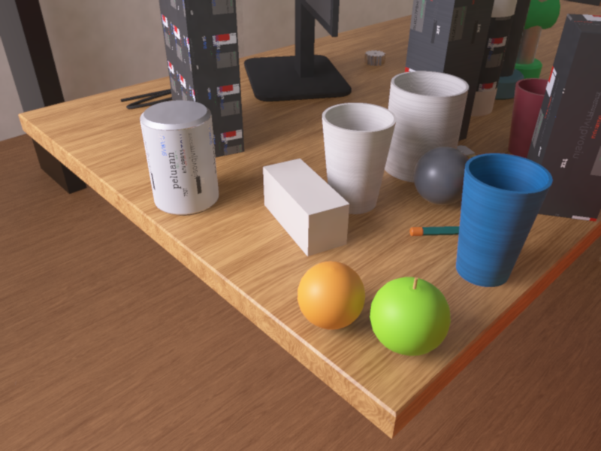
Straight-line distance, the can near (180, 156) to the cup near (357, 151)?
roughly 183 mm
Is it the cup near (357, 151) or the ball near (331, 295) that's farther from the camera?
the cup
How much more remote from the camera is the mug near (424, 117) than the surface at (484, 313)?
roughly 144 mm
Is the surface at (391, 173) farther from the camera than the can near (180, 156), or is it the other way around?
the surface at (391, 173)
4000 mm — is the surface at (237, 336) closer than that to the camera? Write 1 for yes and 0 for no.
1
